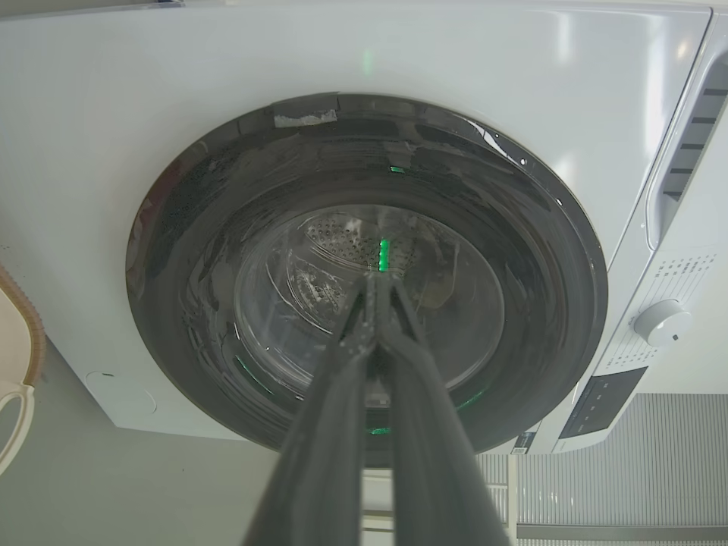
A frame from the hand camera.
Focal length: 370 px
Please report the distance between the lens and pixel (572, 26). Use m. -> 0.245m
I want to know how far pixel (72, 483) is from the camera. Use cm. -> 59.6cm
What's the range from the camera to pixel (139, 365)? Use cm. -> 53.8cm
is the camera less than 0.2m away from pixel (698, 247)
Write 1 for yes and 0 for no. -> 0
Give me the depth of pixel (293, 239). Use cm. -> 41.3cm
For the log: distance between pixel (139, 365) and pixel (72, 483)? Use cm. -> 25.2cm
